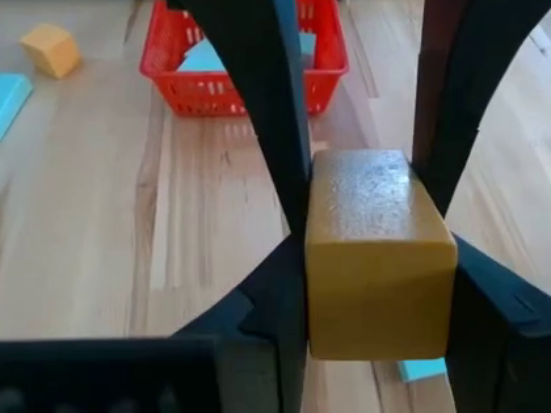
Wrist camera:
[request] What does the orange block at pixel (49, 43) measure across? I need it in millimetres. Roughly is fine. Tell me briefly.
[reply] Somewhere near 40 mm.
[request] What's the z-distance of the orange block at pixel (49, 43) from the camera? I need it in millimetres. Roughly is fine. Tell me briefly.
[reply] Maybe 353 mm.
